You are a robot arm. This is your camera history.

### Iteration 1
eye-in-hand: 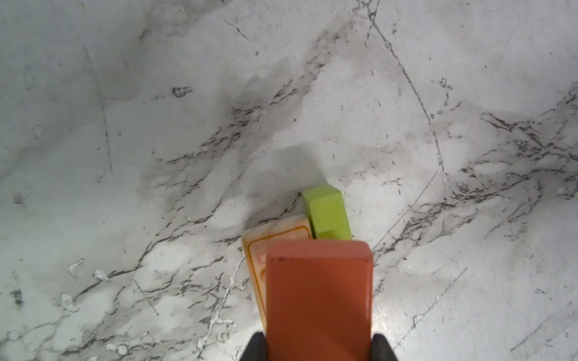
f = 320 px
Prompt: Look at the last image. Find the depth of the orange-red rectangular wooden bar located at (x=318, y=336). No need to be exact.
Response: About 9cm from the camera.


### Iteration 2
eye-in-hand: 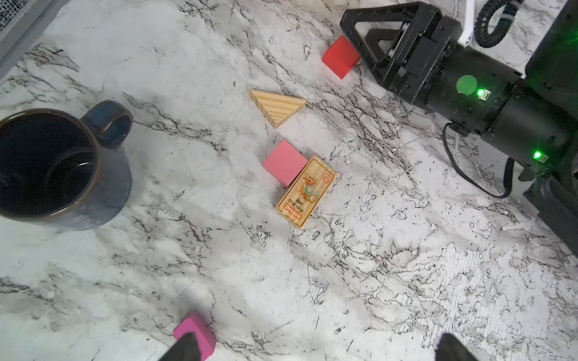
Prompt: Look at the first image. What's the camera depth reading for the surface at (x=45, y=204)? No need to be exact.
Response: Maybe 16cm.

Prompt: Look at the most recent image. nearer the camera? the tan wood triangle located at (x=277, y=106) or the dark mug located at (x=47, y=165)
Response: That's the dark mug.

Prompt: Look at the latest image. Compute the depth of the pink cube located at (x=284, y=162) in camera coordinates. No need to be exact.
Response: Approximately 29cm.

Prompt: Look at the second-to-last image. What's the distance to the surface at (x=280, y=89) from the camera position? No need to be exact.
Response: About 16cm from the camera.

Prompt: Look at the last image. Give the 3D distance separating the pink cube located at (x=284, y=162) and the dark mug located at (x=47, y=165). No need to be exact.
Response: It's about 18cm.

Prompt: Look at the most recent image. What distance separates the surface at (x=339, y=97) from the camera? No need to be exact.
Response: 33cm from the camera.

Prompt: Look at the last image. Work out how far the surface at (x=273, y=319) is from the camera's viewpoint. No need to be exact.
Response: 28cm.

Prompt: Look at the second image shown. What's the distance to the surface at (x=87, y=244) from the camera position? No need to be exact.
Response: About 27cm from the camera.

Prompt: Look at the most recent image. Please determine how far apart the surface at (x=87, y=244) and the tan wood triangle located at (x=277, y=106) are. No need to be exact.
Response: The distance is about 19cm.

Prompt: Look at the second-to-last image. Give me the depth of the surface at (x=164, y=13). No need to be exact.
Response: Its depth is about 15cm.

